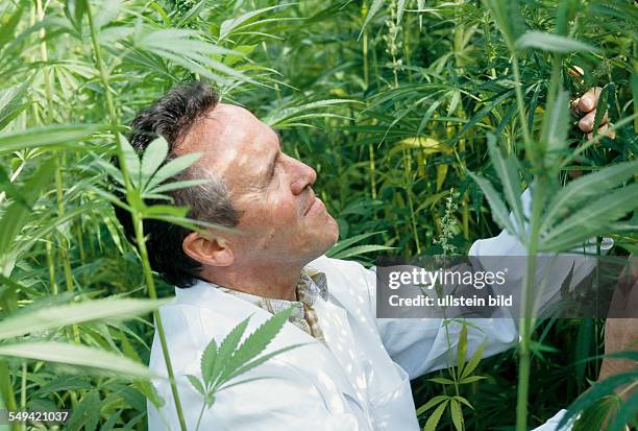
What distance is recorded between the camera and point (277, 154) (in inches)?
55.0

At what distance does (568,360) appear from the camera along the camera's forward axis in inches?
64.8

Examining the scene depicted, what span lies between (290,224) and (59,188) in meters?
0.42

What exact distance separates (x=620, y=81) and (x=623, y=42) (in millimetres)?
115

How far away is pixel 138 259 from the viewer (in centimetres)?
209

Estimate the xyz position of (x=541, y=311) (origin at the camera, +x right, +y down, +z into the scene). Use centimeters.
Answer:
(35, 15, 137)

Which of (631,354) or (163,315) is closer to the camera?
(631,354)

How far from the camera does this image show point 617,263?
119 centimetres

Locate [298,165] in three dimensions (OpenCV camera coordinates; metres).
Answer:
(-0.03, -0.08, 1.40)

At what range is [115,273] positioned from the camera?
83.4 inches

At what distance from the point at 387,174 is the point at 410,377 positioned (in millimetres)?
487

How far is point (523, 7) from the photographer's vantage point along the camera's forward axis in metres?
1.24

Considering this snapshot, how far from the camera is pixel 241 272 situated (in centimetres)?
139

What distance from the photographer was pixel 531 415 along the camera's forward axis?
1.71 m

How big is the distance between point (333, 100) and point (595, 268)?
472 millimetres

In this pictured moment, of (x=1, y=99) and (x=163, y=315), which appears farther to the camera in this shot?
(x=163, y=315)

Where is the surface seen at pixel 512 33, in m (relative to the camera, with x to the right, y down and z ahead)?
(0.15, -0.14, 0.69)

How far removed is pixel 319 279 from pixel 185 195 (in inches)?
12.4

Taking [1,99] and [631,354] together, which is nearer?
[631,354]

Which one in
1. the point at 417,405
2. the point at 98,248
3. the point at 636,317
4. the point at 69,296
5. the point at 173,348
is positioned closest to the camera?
the point at 69,296

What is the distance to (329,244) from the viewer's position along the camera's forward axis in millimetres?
1352

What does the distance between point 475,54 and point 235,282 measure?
866 mm

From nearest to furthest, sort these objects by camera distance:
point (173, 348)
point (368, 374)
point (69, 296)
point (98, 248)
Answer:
point (69, 296)
point (173, 348)
point (368, 374)
point (98, 248)
